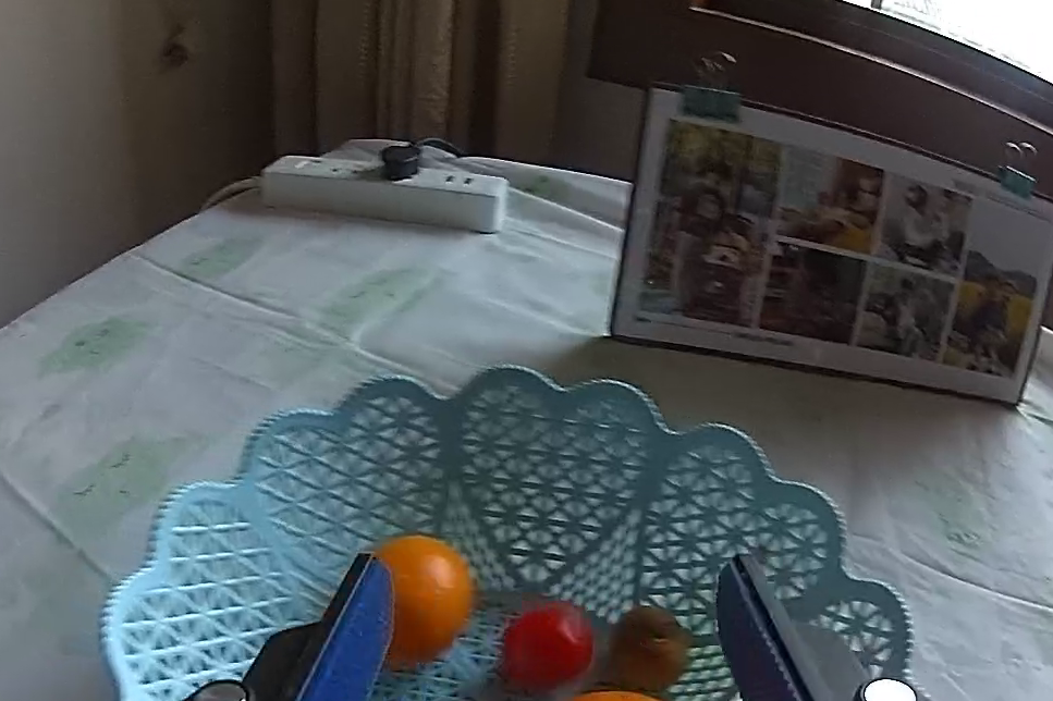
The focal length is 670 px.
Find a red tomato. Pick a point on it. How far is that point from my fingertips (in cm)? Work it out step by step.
Where the fingertips would meet: at (549, 575), depth: about 13.1 cm
Red tomato: at (547, 647), depth: about 18.5 cm
Forward = object depth - fingertip depth = 18.5 - 13.1 = 5.4 cm
Right of the fingertips: about -0.1 cm
Down from the fingertips: about 3.7 cm
Total distance = sqrt(forward^2 + right^2 + down^2) = sqrt(5.4^2 + (-0.1)^2 + 3.7^2) = 6.5 cm
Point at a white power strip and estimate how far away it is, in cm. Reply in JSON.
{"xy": [347, 185], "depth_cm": 45.7}
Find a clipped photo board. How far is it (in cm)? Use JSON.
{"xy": [783, 238], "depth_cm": 35.2}
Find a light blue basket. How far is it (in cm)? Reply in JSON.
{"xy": [571, 494], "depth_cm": 23.8}
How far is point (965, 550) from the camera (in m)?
0.27
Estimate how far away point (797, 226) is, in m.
0.35
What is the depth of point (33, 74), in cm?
45.9
